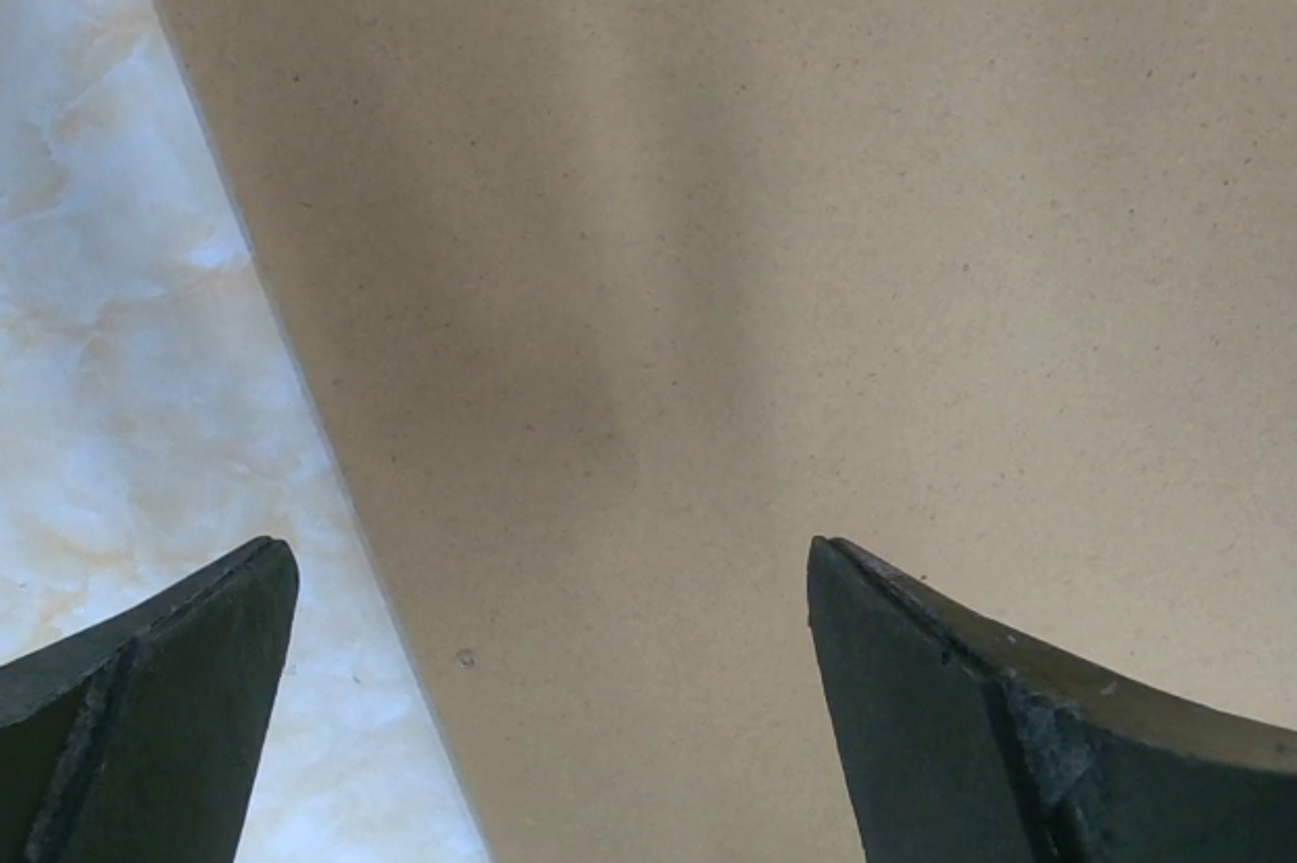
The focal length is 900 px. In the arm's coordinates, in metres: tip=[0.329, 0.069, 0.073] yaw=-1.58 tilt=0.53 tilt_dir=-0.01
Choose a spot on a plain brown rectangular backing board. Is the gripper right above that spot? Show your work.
Plain brown rectangular backing board: pixel (881, 240)
Spot straight below the gripper: (549, 442)
Offset right in the picture ≈ 0.069 m
Offset up in the picture ≈ 0.045 m
Picture right, in the arm's axes = (cos(yaw), sin(yaw)) = (cos(-1.58), sin(-1.58)) = (-0.009, -1.000)
Picture up, in the arm's axes = (-sin(yaw), cos(yaw)) = (1.000, -0.009)
Move = offset right × picture right + offset up × picture up = 0.069 × (-0.009, -1.000) + 0.045 × (1.000, -0.009) = (0.044, -0.069) m
New position = tip + move = (0.329, 0.069) + (0.044, -0.069) = (0.373, 0.000) m
Length of the move = √(0.044² + (-0.069)²) = 0.082 m
Lined up (within 0.02 m)? 0.082 ≥ 0.02, so no
